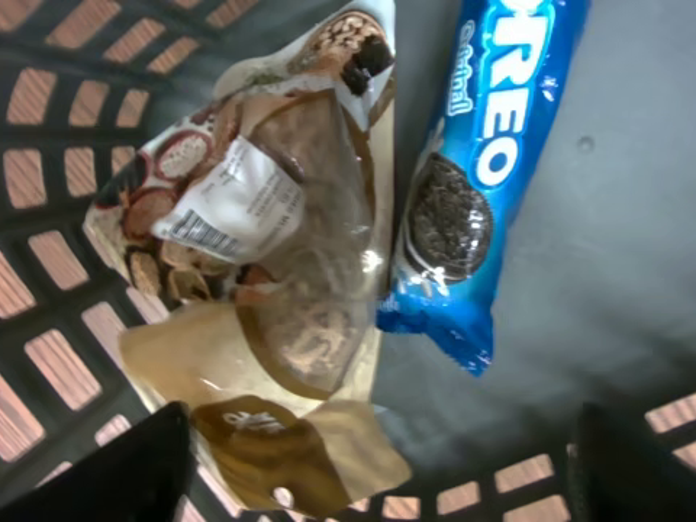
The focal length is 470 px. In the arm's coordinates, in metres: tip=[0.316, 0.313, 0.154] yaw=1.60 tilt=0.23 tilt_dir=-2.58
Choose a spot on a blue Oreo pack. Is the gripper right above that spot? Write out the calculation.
Blue Oreo pack: pixel (516, 35)
Where the gripper would land: (403, 286)
Gap right in the image ≈ 0.036 m
Gap up in the image ≈ 0.090 m
Image right, in the arm's axes = (cos(yaw), sin(yaw)) = (cos(1.60), sin(1.60)) = (-0.029, 1.000)
Image up, in the arm's axes = (-sin(yaw), cos(yaw)) = (-1.000, -0.029)
Move = gap right × image right + gap up × image up = 0.036 × (-0.029, 1.000) + 0.090 × (-1.000, -0.029) = (-0.091, 0.033) m
New position = tip + move = (0.316, 0.313) + (-0.091, 0.033) = (0.225, 0.346) m
Length of the move = √((-0.091)² + 0.033²) = 0.097 m
Lined up (within 0.02 m)? 0.097 ≥ 0.02, so no
